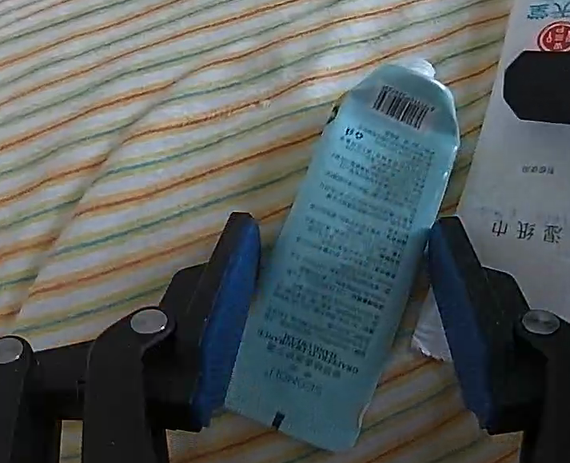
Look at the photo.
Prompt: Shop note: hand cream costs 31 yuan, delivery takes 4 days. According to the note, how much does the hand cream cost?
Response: The hand cream costs 31 yuan.

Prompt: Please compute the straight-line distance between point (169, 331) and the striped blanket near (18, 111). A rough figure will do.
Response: roughly 107 mm

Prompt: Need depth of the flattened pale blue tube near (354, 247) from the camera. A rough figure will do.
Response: roughly 121 mm

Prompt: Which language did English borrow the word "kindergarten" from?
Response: English borrowed "kindergarten" from German.

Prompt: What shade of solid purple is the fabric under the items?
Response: The fabric isn't solid purple; it is pale with coloured stripes, including orange and green.

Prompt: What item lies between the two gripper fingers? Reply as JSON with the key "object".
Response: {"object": "squeeze tube"}

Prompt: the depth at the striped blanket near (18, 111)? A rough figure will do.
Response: roughly 146 mm

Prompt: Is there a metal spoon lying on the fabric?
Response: No, there is no spoon on the fabric.

